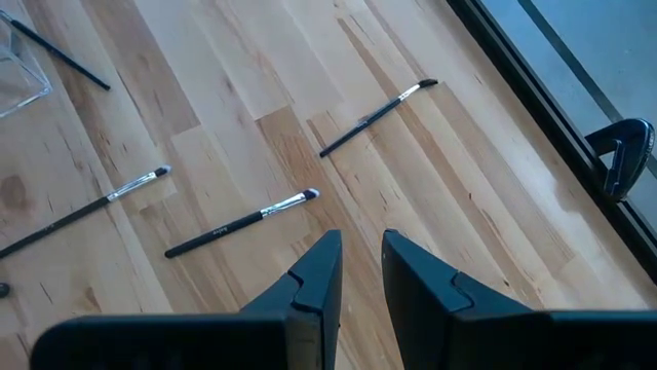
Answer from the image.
### how far is the surface at (182,205) from the clamp @ (621,154) in real life
In cm, please. Format: JSON
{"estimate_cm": 44.1}

### How far is the surface at (528,152) from me, looking through this camera in cm? Format: JSON
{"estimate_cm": 36.1}

### Checking: how far is the clamp @ (621,154) from my camera right now in cm? Format: JSON
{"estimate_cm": 34.8}

